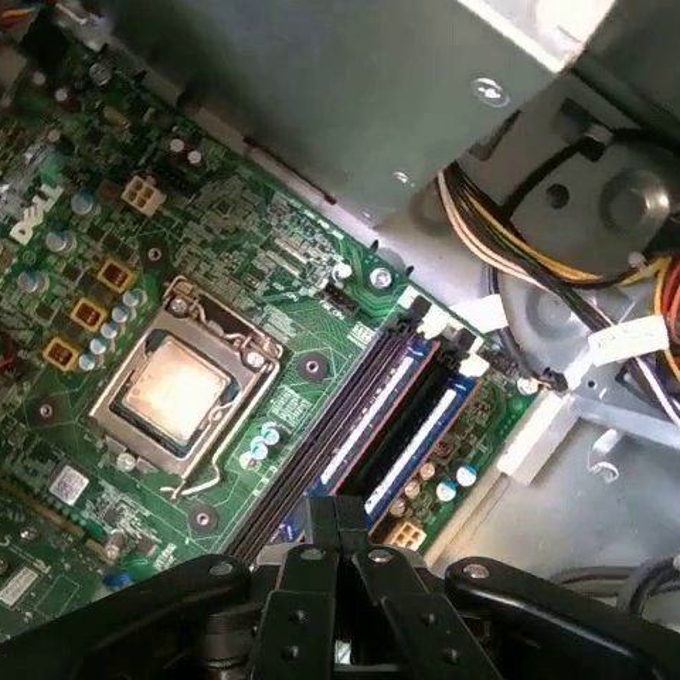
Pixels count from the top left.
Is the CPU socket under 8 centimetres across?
Yes
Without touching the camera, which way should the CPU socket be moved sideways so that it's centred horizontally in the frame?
right
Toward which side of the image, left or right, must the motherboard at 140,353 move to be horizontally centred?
right
